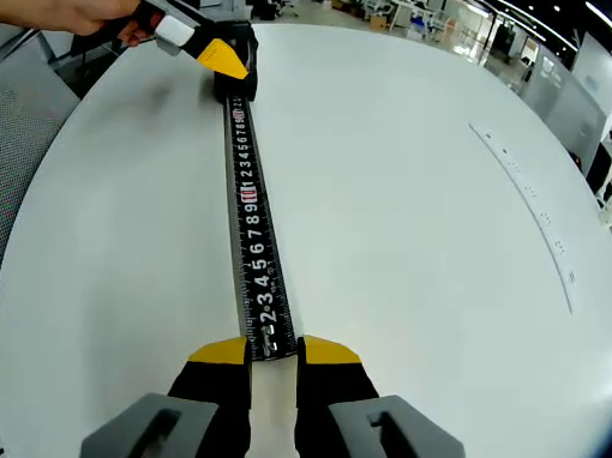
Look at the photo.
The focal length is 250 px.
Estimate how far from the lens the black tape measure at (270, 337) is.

4.4 inches

